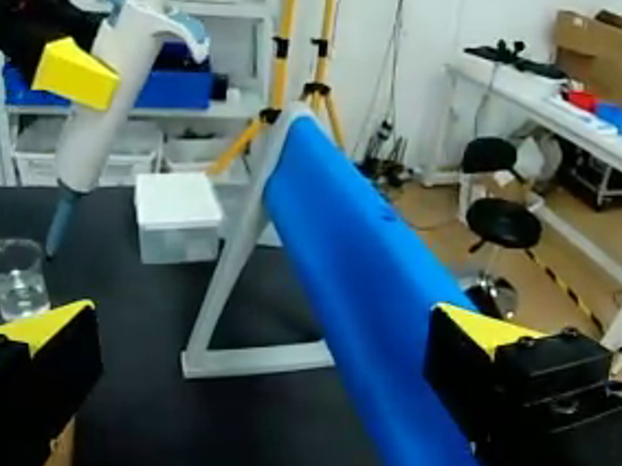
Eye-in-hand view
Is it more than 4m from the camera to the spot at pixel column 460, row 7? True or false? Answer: false
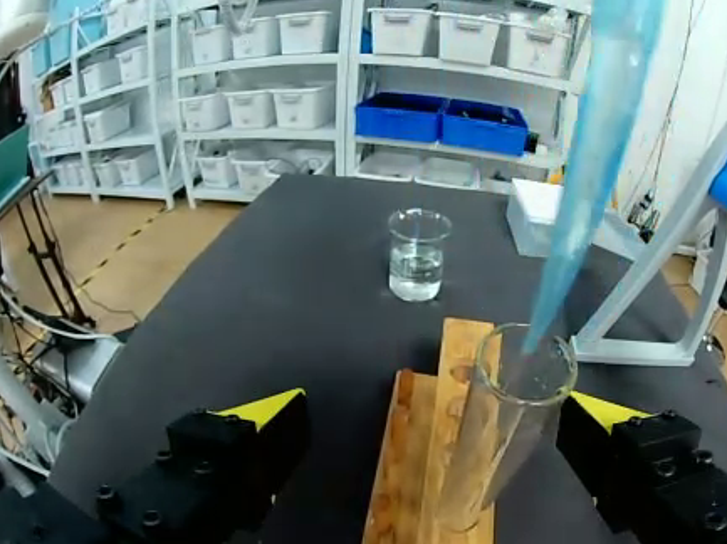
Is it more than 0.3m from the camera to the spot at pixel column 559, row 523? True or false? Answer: false
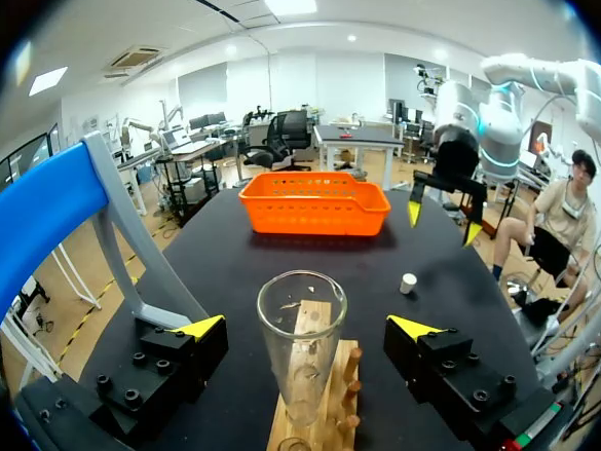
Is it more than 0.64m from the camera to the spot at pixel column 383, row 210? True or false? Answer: false
